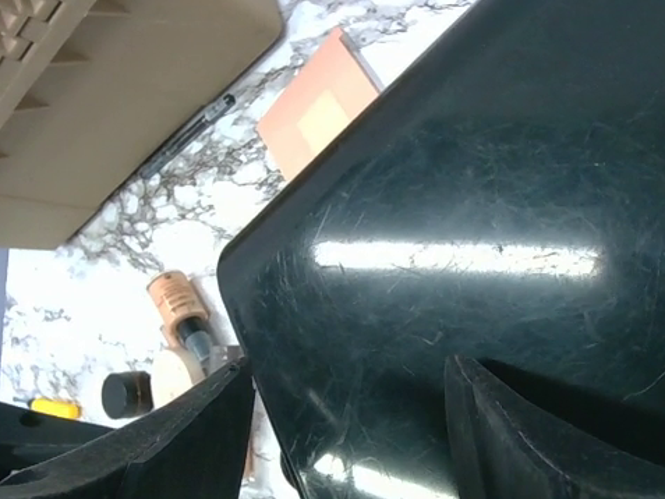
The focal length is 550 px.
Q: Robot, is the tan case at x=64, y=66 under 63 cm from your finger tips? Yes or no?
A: Yes
